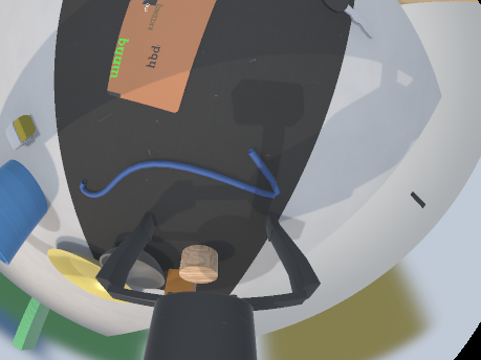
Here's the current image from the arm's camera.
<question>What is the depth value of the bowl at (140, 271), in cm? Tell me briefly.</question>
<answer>The distance between the lens and the bowl at (140, 271) is 21.1 cm.</answer>
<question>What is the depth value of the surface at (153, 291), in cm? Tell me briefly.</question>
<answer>The distance between the lens and the surface at (153, 291) is 26.3 cm.</answer>
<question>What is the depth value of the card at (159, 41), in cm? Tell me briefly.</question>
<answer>The distance between the lens and the card at (159, 41) is 9.9 cm.</answer>
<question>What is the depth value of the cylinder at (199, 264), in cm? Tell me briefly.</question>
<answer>The distance between the lens and the cylinder at (199, 264) is 16.7 cm.</answer>
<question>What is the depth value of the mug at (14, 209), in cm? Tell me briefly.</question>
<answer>The distance between the lens and the mug at (14, 209) is 11.9 cm.</answer>
